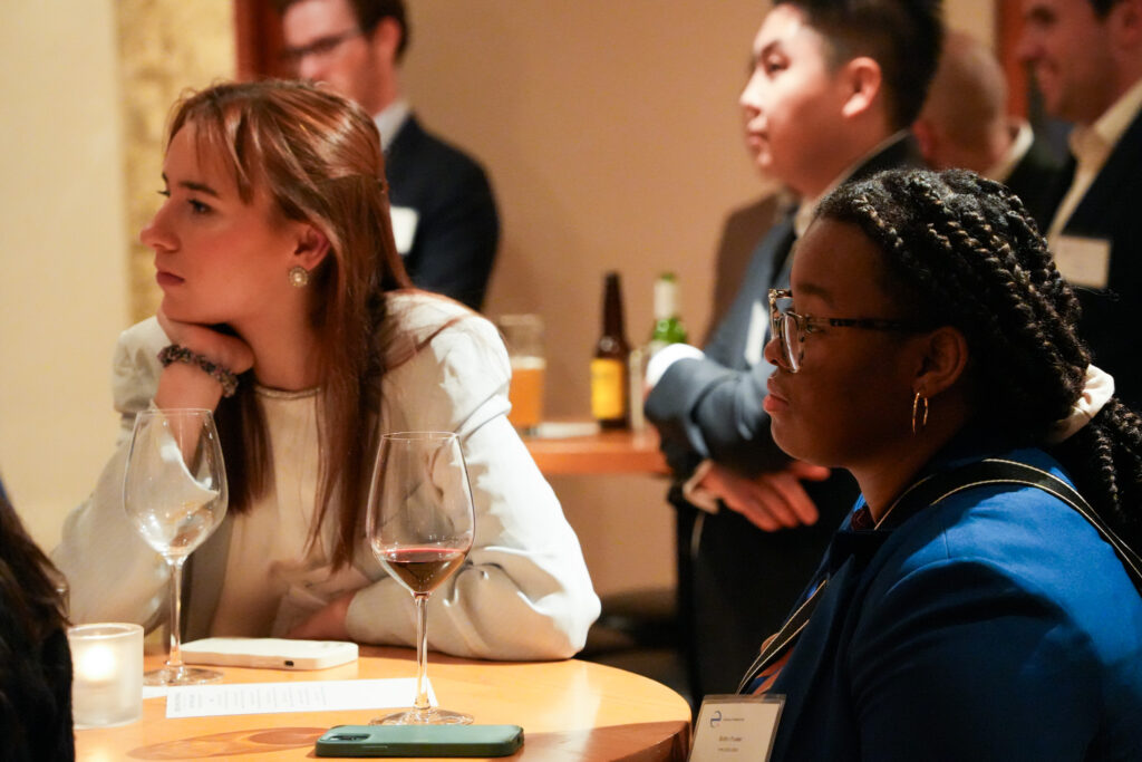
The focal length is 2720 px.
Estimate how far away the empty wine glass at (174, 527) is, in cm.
210.1
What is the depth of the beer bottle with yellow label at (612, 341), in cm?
425.7
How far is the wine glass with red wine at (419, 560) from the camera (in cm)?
194.7
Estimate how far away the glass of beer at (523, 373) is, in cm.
410.2
